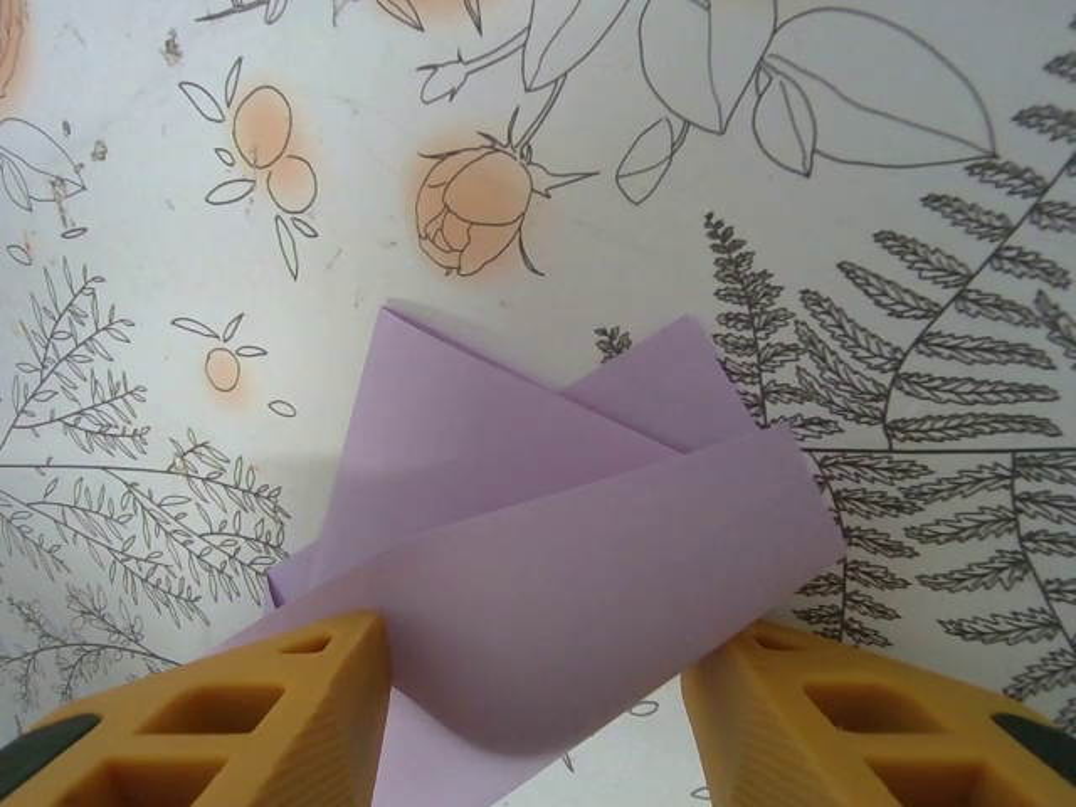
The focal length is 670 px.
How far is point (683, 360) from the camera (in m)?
0.08
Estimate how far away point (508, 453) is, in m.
0.09
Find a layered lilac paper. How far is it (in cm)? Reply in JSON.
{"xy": [550, 562], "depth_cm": 8.0}
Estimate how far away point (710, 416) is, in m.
0.08
